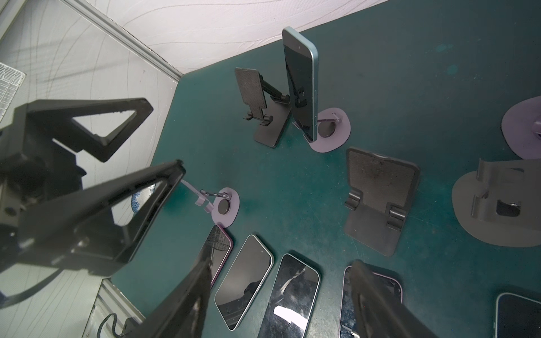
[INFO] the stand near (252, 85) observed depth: 34 cm
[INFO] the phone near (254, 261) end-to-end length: 15 cm
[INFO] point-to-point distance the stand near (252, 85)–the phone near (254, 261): 30 cm
